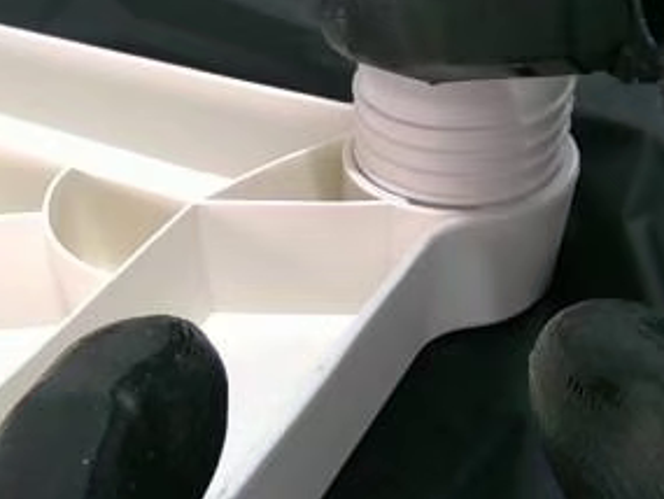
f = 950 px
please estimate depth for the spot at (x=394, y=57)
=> Its depth is about 18.6 centimeters.
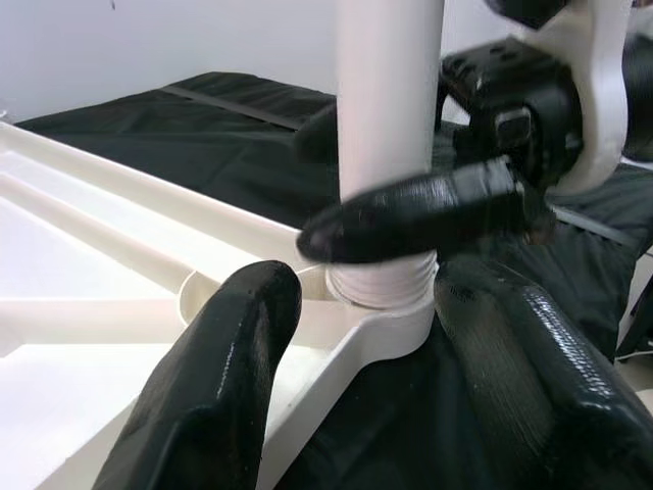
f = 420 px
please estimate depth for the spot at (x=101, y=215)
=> Its depth is about 26.9 centimeters.
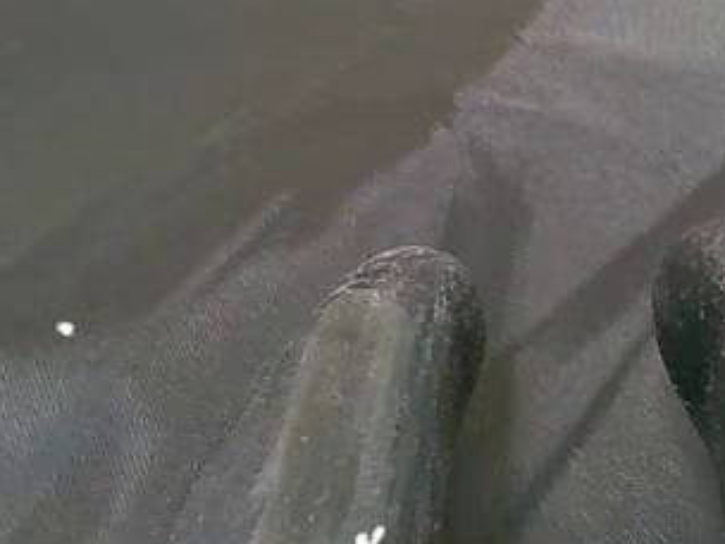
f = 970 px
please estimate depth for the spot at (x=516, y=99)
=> Its depth is about 13.8 centimeters.
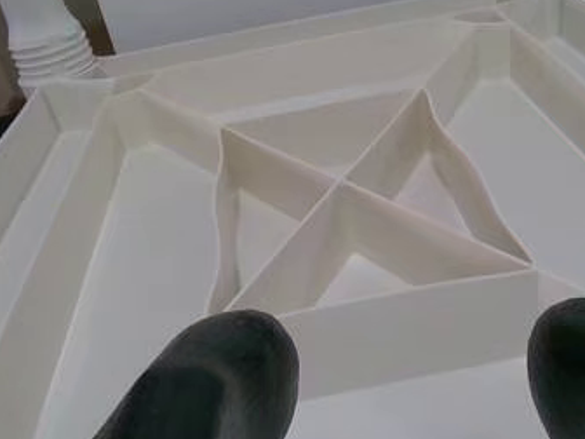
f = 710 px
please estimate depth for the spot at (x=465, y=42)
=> Its depth is about 35.2 centimeters.
